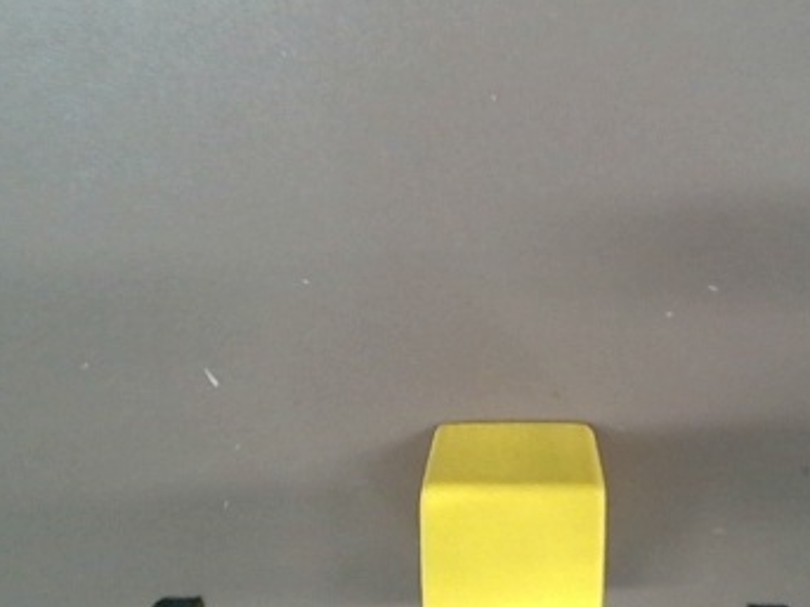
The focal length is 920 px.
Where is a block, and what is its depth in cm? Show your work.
Position in the image: (513, 537)
Opposite edges: (419, 537), (605, 537)
Apparent size = 605 − 419 = 186 px
Physical size ≈ 5.0 cm
Depth = focal length × physical size ÷ apparent size = 920 × 5.0 ÷ 186 = 24.7 cm
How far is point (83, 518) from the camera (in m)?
0.293
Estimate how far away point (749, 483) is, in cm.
29.4
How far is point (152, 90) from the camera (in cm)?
26.2
